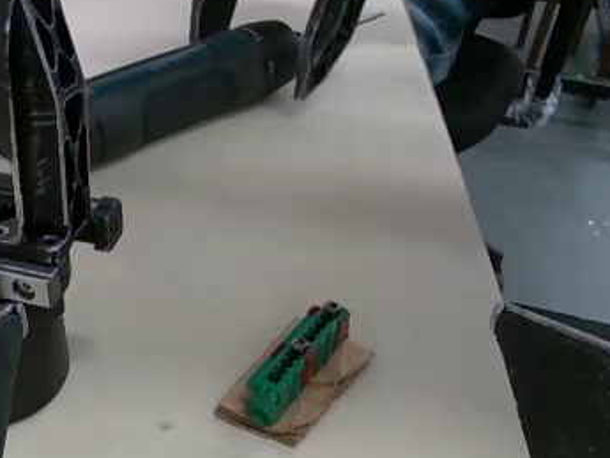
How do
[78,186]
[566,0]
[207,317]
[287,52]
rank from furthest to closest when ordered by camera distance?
[566,0], [287,52], [207,317], [78,186]

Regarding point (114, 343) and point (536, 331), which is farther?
point (114, 343)

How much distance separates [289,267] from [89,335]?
3.15 inches

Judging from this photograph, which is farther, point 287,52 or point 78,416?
point 287,52

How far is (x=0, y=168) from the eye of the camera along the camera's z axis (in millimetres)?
185

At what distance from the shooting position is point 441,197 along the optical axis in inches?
12.62

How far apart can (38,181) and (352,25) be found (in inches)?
9.81

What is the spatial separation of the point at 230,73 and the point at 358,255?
123 mm

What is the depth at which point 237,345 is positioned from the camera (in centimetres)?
23.1

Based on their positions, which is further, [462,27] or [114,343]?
[462,27]

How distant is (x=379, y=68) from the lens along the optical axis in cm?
42.9

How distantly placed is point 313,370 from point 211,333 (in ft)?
0.128

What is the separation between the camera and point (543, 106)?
120.6 cm

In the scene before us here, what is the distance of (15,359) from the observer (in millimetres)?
94

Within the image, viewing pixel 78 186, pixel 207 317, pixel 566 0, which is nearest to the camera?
pixel 78 186

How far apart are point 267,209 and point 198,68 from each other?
0.083m

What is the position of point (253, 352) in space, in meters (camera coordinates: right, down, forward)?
(-0.017, 0.040, 0.229)

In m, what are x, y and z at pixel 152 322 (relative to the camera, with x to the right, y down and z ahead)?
(-0.052, 0.032, 0.235)

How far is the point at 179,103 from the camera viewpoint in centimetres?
32.8

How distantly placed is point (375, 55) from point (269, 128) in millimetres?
119

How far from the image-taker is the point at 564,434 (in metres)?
0.087

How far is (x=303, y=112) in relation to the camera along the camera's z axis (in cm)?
37.4

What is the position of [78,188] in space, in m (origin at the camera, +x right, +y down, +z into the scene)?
(-0.057, -0.011, 0.170)
